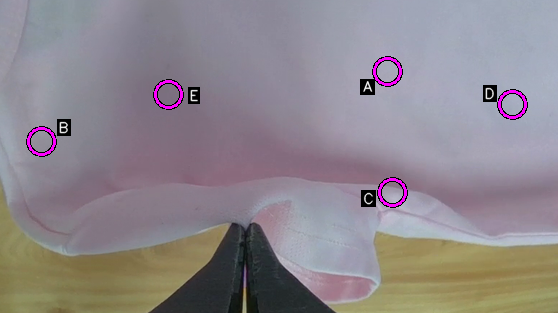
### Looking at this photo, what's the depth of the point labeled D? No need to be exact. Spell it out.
Thirty-four centimetres.

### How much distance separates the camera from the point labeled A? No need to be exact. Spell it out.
Twenty-nine centimetres.

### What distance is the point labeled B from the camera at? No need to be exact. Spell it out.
Twenty-four centimetres.

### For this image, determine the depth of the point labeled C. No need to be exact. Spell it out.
Thirty-two centimetres.

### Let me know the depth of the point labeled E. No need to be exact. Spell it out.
Twenty-five centimetres.

